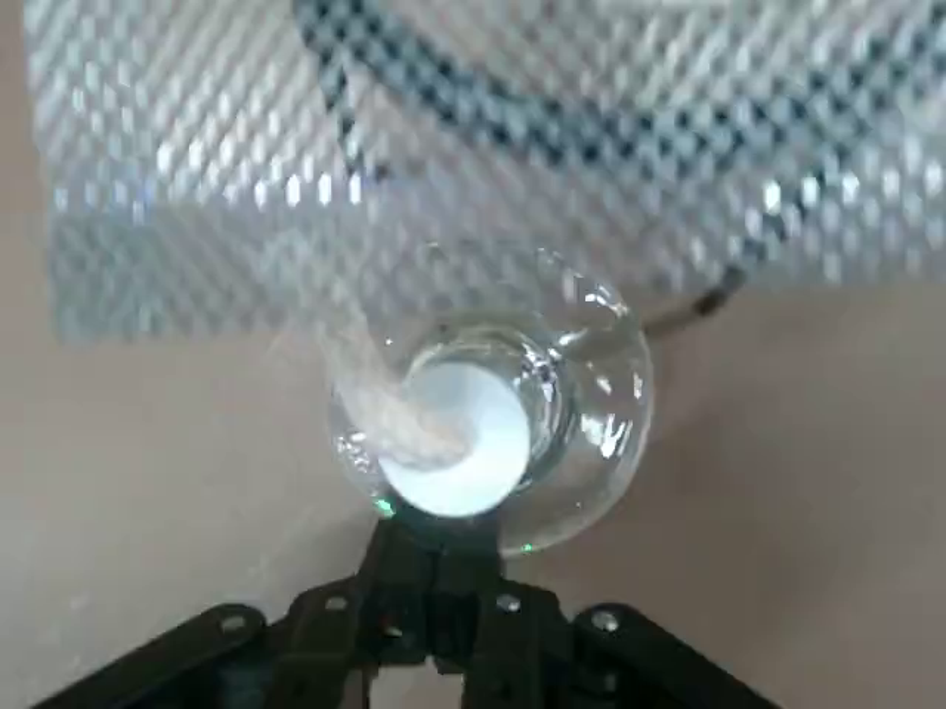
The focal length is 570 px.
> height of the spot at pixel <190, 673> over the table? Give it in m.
0.099 meters
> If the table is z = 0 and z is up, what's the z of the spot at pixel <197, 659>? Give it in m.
0.097 meters
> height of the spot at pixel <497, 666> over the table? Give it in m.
0.096 meters
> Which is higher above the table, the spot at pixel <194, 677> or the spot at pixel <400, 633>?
The spot at pixel <194, 677>
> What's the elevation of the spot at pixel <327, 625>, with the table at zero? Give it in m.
0.089 meters
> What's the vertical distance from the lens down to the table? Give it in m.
0.180 meters
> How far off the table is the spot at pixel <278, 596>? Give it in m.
0.000 meters
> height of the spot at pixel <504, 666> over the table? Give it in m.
0.096 meters
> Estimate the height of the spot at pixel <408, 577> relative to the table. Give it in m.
0.069 meters
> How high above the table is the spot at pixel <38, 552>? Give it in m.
0.000 meters
